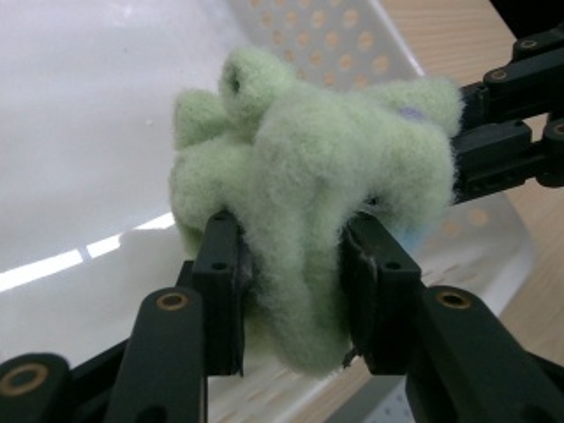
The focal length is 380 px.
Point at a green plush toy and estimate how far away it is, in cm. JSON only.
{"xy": [300, 154], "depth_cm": 7.4}
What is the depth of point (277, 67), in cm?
8.7
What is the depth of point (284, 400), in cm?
13.3
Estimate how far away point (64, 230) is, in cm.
16.1
